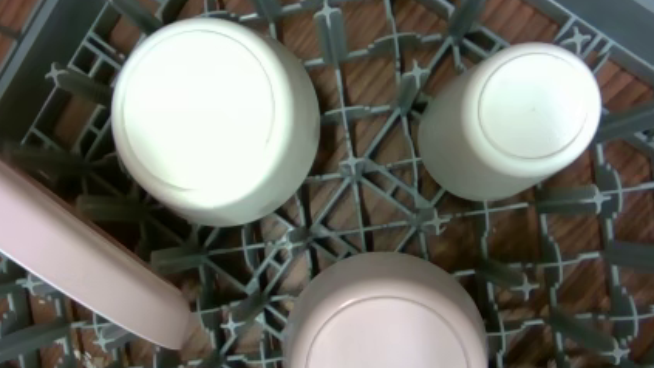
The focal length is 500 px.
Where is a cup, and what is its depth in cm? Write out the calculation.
Pixel: (512, 118)
Endpoints: (476, 67), (543, 178)
Size in pixels = sqrt((543 - 476)^2 + (178 - 67)^2) = 130 px
Real size ≈ 5.7 cm
Depth = focal length * real size / size in pixels = 500 * 5.7 / 130 = 21.9 cm
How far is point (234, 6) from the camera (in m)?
0.343
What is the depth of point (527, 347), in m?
0.325
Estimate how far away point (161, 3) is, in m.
0.341
